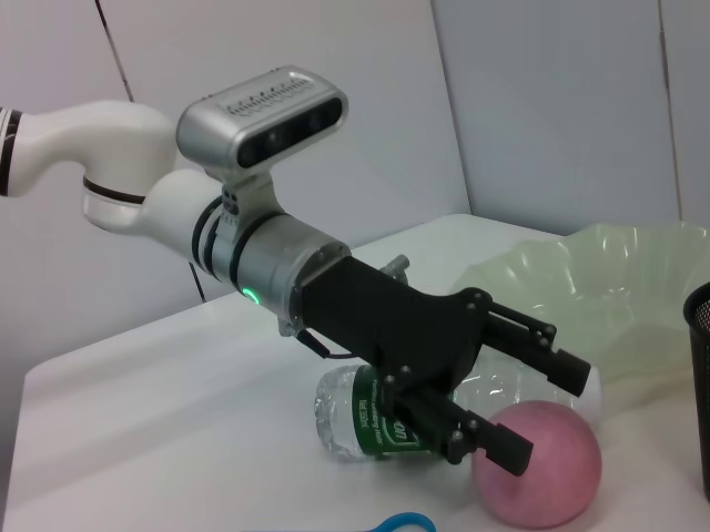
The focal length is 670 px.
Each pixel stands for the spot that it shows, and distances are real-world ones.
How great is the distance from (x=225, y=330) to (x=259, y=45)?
35.0cm

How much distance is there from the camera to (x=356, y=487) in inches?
16.68

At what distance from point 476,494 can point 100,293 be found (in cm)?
59.5

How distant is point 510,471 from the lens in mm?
304

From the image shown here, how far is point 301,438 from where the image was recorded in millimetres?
494

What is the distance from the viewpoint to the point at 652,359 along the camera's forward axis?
452mm

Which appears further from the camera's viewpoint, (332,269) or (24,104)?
(24,104)

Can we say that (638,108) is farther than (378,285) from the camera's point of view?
Yes

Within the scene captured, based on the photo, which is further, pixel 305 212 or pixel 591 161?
pixel 305 212

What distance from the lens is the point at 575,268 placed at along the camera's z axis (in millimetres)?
597

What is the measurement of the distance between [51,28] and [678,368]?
0.701m

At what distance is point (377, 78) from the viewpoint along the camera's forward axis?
88.8cm

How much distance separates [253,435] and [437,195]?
0.537 meters

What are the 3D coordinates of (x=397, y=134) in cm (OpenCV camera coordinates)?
(4.8, -18.2, 91.7)

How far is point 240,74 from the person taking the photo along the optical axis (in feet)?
2.698

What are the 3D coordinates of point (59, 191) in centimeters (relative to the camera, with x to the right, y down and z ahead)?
(-35.2, -8.9, 78.8)

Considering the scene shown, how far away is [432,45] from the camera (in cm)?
90.6

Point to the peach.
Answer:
[536,463]
